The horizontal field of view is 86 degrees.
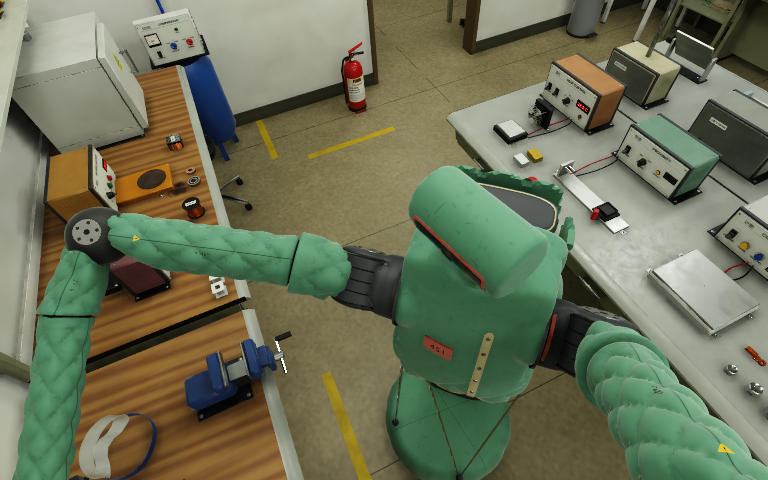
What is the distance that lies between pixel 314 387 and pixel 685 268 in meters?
1.61

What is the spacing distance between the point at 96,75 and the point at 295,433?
177.7 cm

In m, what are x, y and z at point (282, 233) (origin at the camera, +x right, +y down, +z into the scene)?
(-0.643, -0.041, 2.608)

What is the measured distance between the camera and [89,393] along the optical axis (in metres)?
1.24

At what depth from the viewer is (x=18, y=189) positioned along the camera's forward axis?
162.6 cm

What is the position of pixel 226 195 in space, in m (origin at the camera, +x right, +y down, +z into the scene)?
(-1.087, -0.307, 2.841)

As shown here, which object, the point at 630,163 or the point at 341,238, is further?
the point at 341,238

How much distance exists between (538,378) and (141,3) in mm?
3066

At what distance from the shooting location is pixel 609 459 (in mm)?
1754

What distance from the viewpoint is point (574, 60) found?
183.9 cm

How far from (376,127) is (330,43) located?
0.72 metres

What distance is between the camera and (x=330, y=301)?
2292mm

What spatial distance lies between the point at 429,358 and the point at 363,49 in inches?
117.02

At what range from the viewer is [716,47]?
3601 millimetres

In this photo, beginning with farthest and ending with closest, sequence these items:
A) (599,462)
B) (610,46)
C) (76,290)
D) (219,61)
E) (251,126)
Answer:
1. (610,46)
2. (251,126)
3. (219,61)
4. (599,462)
5. (76,290)

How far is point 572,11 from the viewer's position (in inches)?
147.51

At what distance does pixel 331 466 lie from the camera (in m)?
1.80

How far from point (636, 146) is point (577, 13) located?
278.1cm

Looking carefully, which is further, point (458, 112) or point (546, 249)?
point (458, 112)

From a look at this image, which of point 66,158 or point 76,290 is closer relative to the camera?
point 76,290

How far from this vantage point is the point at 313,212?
2.70 m

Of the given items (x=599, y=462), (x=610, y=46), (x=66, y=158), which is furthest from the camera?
(x=610, y=46)

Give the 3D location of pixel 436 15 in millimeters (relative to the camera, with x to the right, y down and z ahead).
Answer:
(542, -2317, 4249)
